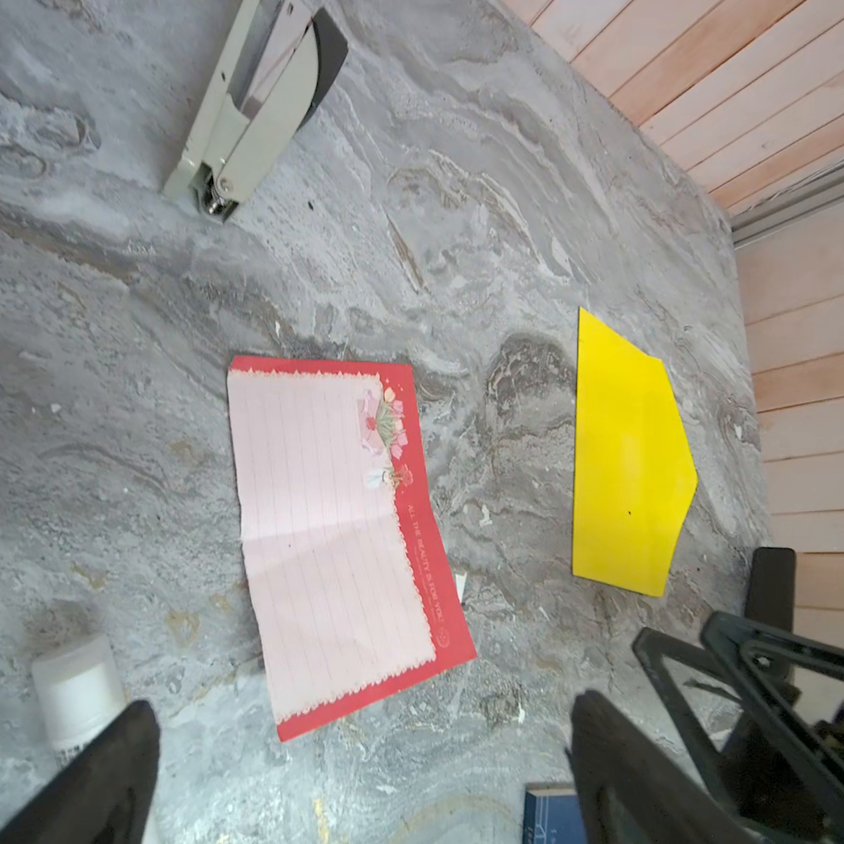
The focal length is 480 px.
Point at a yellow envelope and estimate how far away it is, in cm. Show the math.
Pixel: (634, 465)
Edge pixels: (632, 589), (639, 350)
Apparent size = √((639 − 632)² + (589 − 350)²) = 239 px
Actual size ≈ 21.8 cm
Distance from the camera = focal length × actual size ÷ apparent size = 480 × 21.8 ÷ 239 = 43.8 cm
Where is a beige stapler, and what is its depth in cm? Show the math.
Pixel: (236, 139)
Edge pixels: (207, 88), (299, 127)
Apparent size = √((299 − 207)² + (127 − 88)²) = 100 px
Actual size ≈ 5.1 cm
Distance from the camera = focal length × actual size ÷ apparent size = 480 × 5.1 ÷ 100 = 24.5 cm
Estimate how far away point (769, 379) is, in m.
0.697
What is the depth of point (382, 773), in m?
0.258
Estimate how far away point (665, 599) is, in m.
0.441
